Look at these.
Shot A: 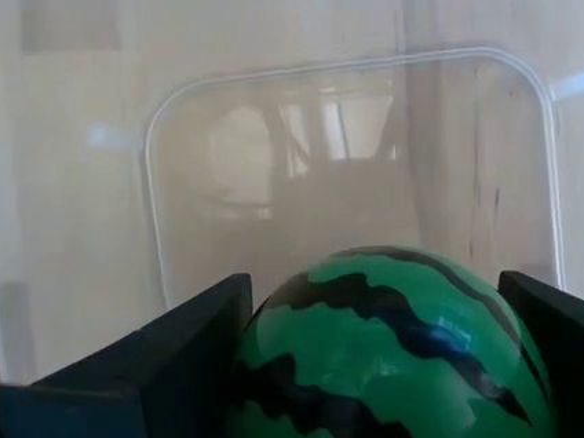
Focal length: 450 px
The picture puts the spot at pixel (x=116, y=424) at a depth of 5.5 cm.
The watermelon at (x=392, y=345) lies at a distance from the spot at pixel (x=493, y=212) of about 8.0 cm.
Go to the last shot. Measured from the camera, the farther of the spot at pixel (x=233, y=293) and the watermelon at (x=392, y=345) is the spot at pixel (x=233, y=293).
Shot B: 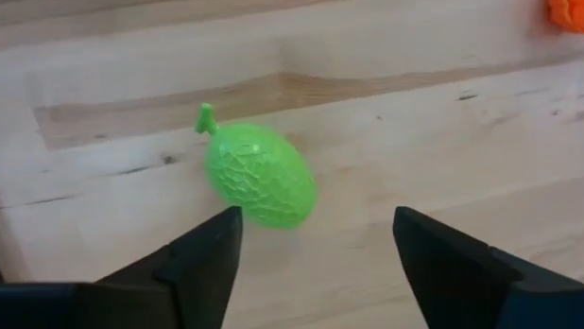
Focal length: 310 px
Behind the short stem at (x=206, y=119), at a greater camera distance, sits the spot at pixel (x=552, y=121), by 3.6 cm.
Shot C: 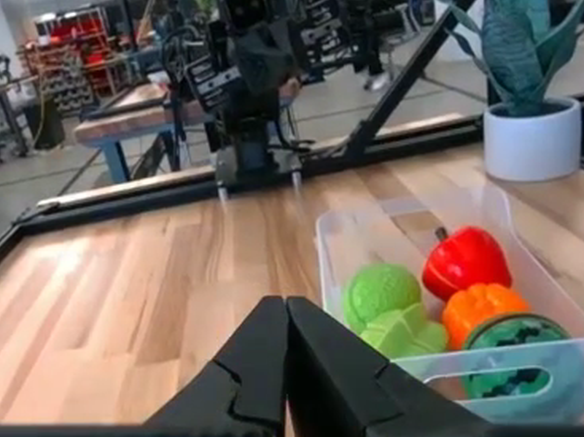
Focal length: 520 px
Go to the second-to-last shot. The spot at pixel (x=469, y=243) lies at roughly 7.6 cm from the camera.
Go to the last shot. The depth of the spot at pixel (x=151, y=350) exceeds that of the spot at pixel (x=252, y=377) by 34.9 cm.
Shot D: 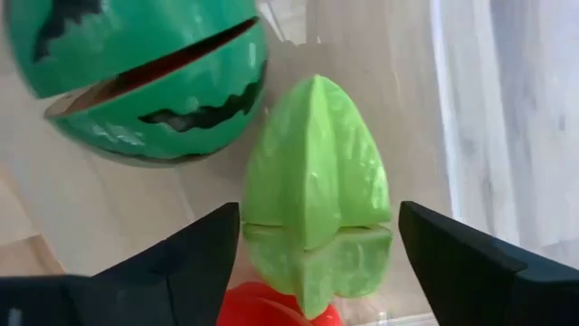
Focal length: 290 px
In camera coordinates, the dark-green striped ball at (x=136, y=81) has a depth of 6.4 cm.
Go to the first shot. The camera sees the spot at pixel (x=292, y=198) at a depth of 13.5 cm.
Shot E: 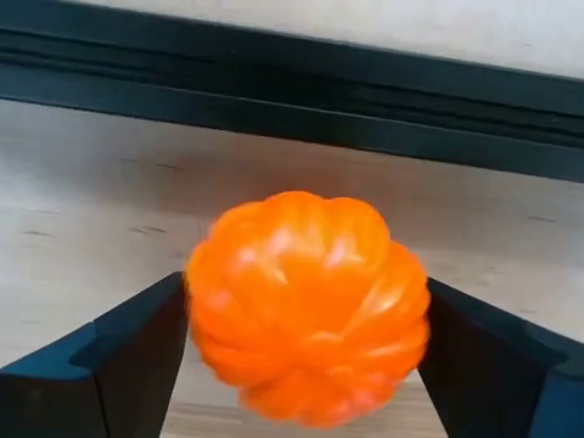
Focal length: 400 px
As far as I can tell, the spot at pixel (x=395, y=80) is 9.9 cm from the camera.
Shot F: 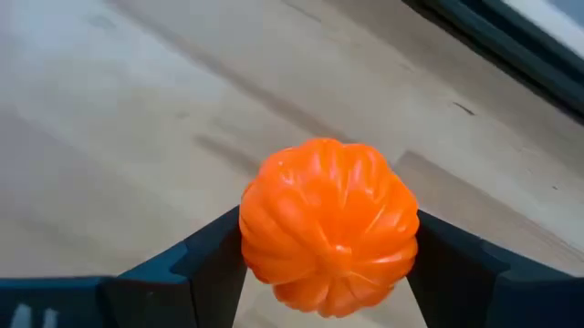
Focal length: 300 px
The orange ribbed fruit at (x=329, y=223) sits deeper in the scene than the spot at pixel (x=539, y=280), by 2.5 cm.
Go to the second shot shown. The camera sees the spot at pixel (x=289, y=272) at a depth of 22.3 cm.
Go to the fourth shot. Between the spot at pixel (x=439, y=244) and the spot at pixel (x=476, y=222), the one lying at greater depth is the spot at pixel (x=476, y=222).
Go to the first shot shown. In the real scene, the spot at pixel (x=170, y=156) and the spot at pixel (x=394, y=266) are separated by 8.8 cm, point to point.
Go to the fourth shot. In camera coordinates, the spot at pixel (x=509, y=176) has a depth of 12.4 cm.
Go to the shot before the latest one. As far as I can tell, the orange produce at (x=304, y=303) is 7.6 cm from the camera.
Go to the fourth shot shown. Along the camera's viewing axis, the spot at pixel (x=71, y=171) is 12.9 cm out.
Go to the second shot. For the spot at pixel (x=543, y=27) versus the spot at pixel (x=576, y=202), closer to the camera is the spot at pixel (x=543, y=27).
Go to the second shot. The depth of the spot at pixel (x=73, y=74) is 17.9 cm.
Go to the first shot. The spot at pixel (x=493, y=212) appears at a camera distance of 12.8 cm.
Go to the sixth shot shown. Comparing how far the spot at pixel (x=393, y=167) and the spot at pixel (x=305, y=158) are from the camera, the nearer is the spot at pixel (x=305, y=158).
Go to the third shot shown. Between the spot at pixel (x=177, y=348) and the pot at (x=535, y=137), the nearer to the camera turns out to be the spot at pixel (x=177, y=348).
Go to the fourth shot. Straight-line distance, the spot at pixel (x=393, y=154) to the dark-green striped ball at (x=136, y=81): 9.7 cm.
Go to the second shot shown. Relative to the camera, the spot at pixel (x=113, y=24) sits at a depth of 17.6 cm.
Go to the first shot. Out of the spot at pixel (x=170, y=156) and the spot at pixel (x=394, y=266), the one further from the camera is the spot at pixel (x=170, y=156).
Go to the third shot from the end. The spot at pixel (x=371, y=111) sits 11.8 cm from the camera.
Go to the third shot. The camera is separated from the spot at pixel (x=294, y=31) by 57.7 cm.
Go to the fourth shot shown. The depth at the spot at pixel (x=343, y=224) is 8.6 cm.
